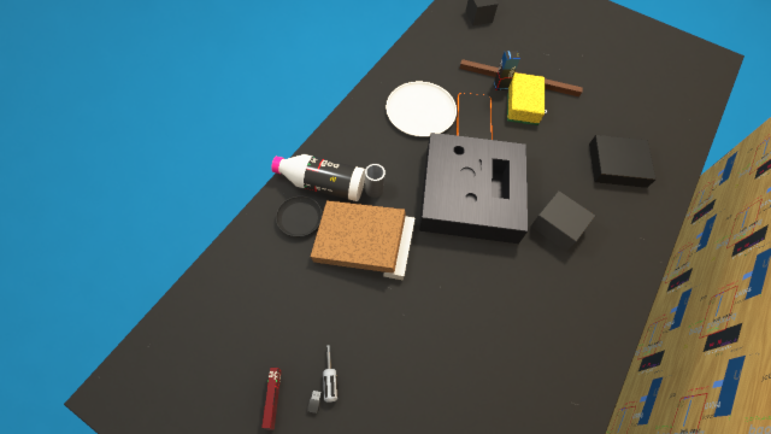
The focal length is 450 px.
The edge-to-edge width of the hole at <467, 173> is 3 centimeters.
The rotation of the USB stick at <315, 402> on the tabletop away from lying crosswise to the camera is 80 degrees.
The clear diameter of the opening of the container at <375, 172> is 3 centimeters.
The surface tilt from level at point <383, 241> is 9 degrees.
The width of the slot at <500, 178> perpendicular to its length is 3 centimeters.
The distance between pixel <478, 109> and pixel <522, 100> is 9 centimeters.
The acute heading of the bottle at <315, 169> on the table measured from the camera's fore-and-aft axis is 80 degrees.
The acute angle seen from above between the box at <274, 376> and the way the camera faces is 3 degrees.
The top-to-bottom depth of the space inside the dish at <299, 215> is 1 centimeter.
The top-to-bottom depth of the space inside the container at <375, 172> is 5 centimeters.
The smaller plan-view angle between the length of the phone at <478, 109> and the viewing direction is 1 degree.
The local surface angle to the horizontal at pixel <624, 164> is 0 degrees.
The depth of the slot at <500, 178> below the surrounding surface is 4 centimeters.
